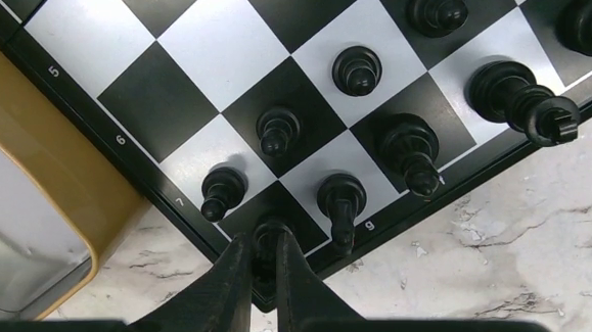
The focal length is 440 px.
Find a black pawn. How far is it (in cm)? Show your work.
Position in the image: (224, 184)
Edge pixels: (205, 179), (233, 206)
Apparent span = √((233 - 205)² + (206 - 179)²) = 39 px
Real span ≈ 1.4 cm
Distance = focal length · real span / apparent span = 440 · 1.4 / 39 = 15.8 cm
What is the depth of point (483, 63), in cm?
14.0
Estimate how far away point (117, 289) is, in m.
0.213
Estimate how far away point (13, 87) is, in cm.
14.6
